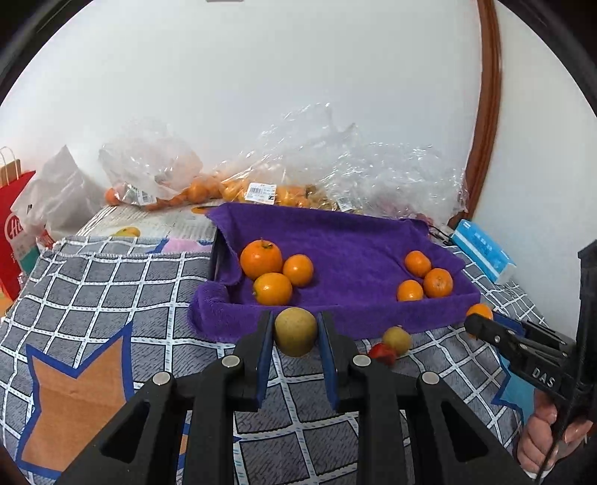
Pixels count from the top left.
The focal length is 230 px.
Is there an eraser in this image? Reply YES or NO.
NO
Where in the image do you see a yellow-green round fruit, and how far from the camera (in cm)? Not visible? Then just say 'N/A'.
x=296, y=337, 10.5 cm
